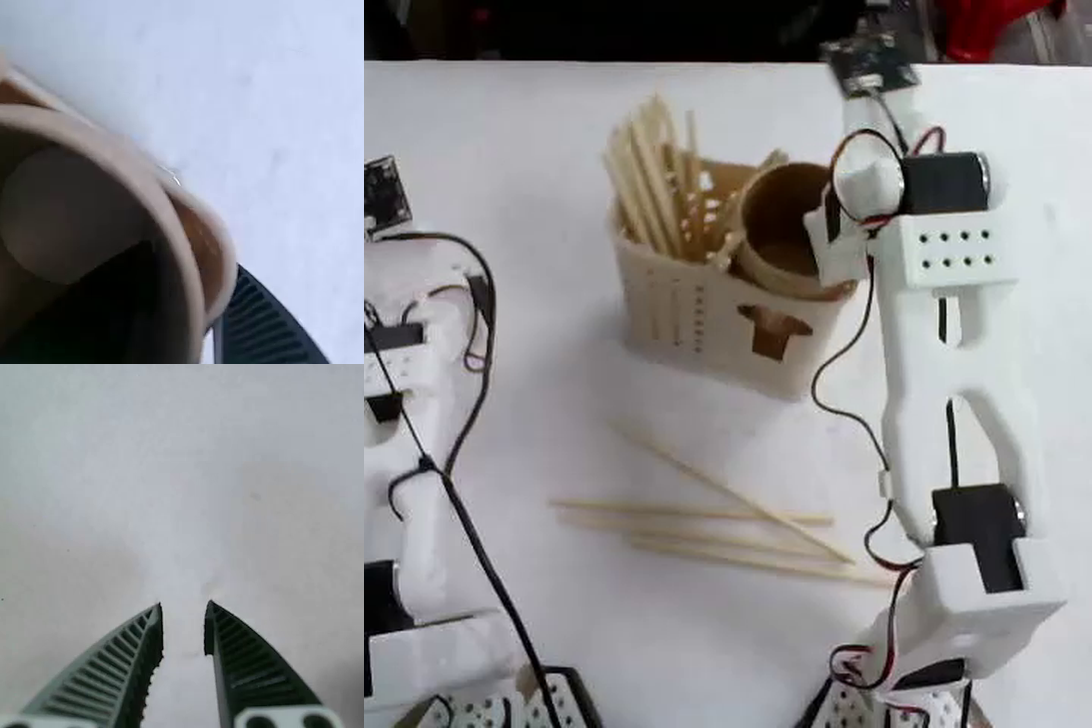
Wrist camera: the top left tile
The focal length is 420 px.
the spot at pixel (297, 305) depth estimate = 27 centimetres.
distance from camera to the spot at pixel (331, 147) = 25 centimetres.
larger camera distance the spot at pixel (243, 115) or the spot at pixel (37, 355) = The spot at pixel (243, 115).
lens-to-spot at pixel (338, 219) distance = 26 centimetres.
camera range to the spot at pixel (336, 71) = 25 centimetres.
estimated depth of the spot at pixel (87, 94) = 24 centimetres.
